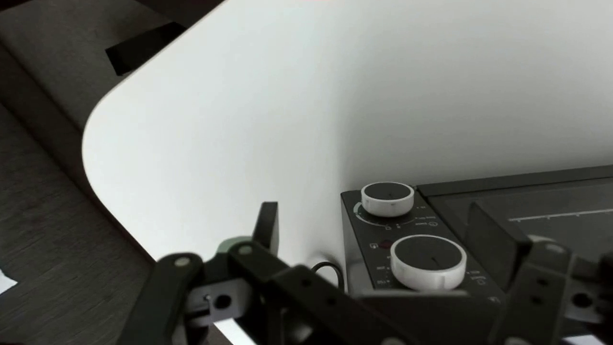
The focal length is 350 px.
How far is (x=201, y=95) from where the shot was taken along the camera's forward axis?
0.329 m

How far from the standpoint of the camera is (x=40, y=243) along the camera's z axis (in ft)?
2.288

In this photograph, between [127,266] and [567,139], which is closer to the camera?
[567,139]

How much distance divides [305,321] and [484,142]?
13.06 inches

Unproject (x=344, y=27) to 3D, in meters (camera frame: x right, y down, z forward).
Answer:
(0.032, -0.134, 0.319)

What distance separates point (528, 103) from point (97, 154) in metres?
0.422

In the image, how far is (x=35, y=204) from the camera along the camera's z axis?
704mm

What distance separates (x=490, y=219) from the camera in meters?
0.141

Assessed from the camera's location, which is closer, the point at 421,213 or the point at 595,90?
the point at 421,213

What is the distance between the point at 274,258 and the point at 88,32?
3.733 ft

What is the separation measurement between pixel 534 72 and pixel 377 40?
0.512ft

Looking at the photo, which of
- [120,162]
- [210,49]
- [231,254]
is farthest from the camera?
[120,162]

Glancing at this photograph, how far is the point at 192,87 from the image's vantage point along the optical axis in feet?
1.073

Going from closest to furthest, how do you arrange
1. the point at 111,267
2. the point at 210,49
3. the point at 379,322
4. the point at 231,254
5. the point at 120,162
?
the point at 379,322 < the point at 231,254 < the point at 210,49 < the point at 120,162 < the point at 111,267

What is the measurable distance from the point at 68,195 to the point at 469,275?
2.733 ft

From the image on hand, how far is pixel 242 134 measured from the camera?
0.342 metres

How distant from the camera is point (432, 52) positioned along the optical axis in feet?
1.077

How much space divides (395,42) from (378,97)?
51mm

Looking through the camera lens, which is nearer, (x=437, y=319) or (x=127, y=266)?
(x=437, y=319)

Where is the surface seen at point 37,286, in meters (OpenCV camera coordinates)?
(-0.544, 0.225, 0.706)

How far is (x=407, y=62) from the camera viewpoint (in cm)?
33.0

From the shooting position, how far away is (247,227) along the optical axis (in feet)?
1.212

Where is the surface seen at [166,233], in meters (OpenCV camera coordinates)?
(-0.148, 0.062, 0.366)
